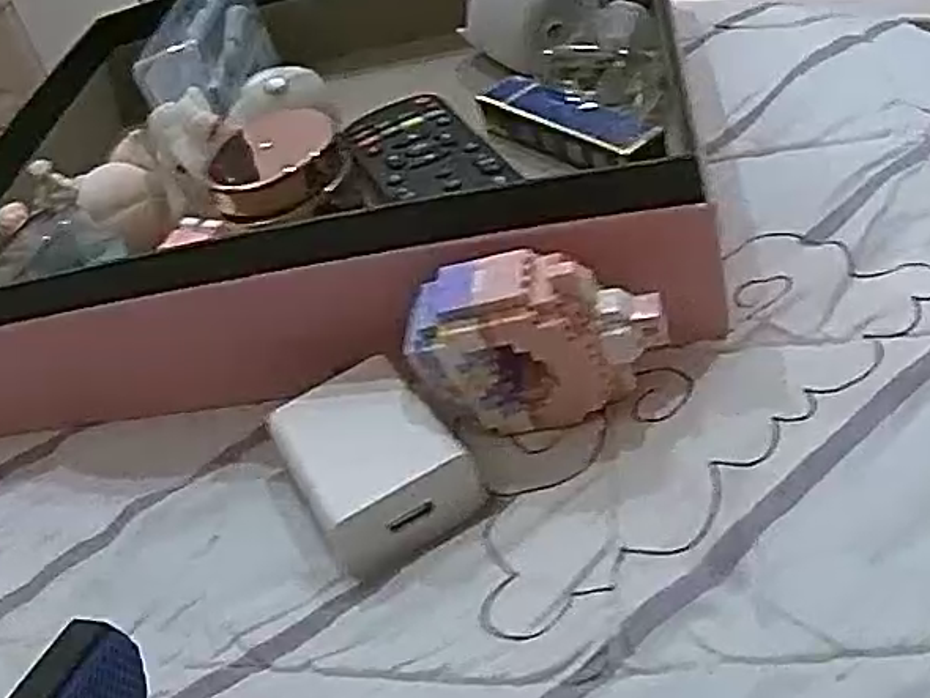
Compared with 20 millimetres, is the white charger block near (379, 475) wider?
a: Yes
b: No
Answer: a: Yes
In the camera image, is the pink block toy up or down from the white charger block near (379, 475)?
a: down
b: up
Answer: b: up
